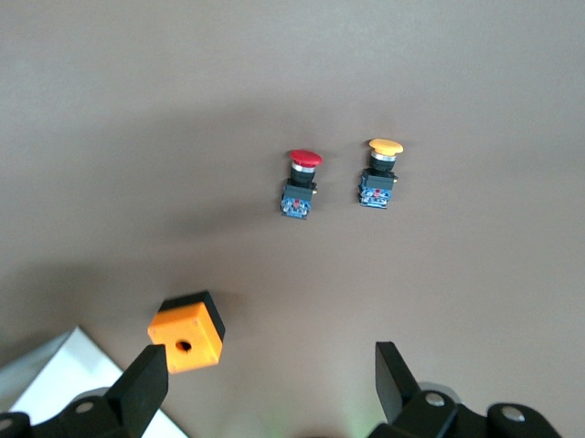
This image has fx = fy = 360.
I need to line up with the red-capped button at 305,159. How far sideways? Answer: 26 millimeters to the right
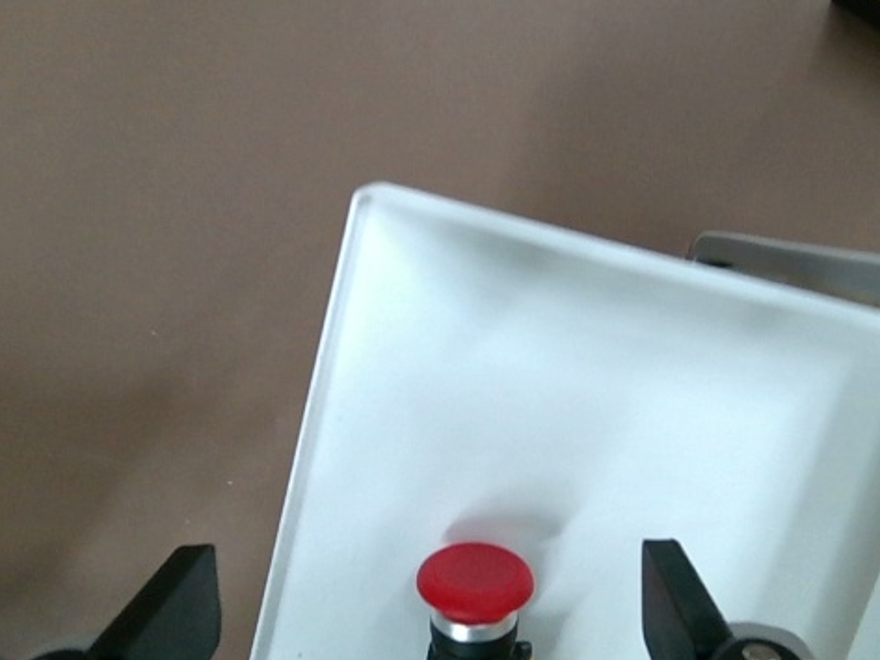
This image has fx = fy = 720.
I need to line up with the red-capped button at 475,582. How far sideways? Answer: 11 millimeters to the right
